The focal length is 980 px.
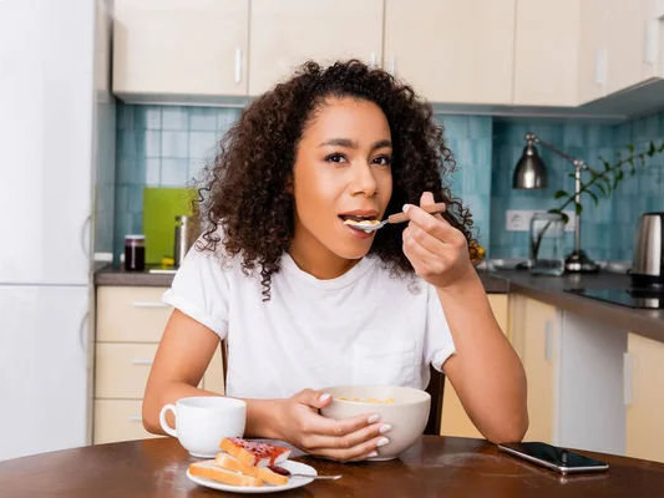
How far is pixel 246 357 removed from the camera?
5.35ft

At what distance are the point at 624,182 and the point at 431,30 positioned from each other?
1.04m

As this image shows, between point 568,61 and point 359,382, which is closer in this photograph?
point 359,382

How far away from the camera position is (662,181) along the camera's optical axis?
3539 millimetres

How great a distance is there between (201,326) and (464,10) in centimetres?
228

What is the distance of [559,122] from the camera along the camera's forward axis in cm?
394

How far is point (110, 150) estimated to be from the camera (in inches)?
141

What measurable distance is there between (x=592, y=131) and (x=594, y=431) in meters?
1.51

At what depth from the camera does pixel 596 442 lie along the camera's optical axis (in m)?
2.90

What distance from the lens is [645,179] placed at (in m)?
3.70

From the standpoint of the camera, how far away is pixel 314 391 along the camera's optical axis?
1208mm

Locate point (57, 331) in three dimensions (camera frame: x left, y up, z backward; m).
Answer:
(0.88, -0.27, -3.17)

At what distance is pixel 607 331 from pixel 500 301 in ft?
1.60

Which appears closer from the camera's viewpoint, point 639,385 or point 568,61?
point 639,385

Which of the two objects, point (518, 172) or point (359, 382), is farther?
point (518, 172)

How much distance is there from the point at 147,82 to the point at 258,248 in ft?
6.44

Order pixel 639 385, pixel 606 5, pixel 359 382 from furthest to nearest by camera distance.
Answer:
pixel 606 5
pixel 639 385
pixel 359 382

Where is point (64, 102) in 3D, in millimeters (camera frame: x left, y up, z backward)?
(865, 473, -3182)

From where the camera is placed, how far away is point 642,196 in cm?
374

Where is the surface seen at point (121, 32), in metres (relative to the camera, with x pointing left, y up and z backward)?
(0.73, 0.75, -3.43)

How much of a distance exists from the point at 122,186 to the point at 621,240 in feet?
6.50

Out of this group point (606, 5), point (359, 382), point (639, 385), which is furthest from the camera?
point (606, 5)

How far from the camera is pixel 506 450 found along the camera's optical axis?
1199 mm
